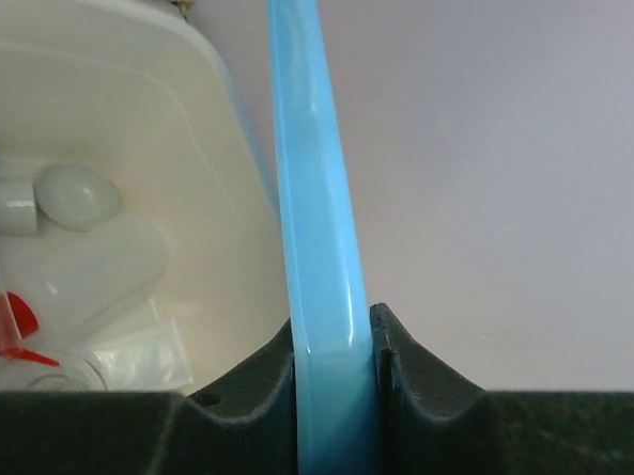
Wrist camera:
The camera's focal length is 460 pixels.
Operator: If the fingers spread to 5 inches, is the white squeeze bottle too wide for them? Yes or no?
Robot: no
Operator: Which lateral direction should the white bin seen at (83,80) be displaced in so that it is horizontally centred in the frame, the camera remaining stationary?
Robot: right
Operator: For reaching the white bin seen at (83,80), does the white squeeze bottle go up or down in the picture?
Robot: up
